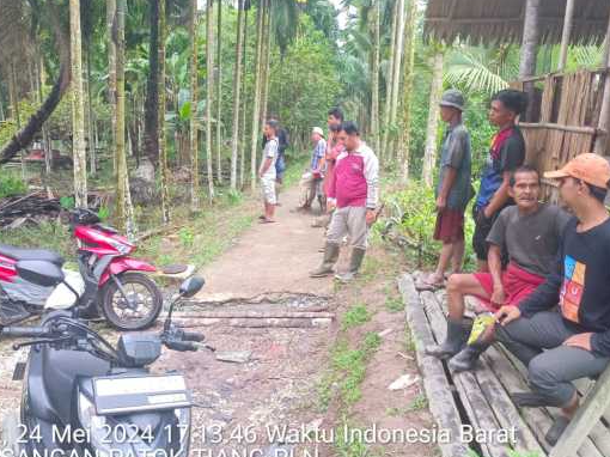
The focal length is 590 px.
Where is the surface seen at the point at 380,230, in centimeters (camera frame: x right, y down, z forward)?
(111, 3, 855)

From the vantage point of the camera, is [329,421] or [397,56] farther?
[397,56]

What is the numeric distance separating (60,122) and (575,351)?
2218cm

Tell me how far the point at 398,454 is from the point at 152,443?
1.56 meters

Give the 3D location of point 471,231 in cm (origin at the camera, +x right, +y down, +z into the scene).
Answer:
(210, 4, 735)

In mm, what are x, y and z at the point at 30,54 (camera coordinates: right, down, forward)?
(-5389, -3421, 11760)

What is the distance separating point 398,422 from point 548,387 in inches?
37.7

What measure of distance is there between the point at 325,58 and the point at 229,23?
234 inches

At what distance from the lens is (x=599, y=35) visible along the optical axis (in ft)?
20.6

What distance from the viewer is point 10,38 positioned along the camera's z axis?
1027cm

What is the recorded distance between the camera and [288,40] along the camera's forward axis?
16963 millimetres

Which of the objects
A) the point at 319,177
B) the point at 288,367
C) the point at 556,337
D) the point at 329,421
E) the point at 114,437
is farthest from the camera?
the point at 319,177

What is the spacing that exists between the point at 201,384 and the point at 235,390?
0.29 meters

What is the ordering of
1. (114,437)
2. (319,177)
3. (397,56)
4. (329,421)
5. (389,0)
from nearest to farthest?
(114,437)
(329,421)
(319,177)
(397,56)
(389,0)

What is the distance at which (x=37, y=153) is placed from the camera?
86.0 ft

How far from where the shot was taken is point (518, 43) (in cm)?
675

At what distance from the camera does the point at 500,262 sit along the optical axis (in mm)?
3934

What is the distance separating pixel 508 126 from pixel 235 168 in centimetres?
1130

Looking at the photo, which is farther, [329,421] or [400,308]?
[400,308]

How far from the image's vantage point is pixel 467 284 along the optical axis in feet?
13.1

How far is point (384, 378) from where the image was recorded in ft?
13.9

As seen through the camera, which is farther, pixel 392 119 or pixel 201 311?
pixel 392 119

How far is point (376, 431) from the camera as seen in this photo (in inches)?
139
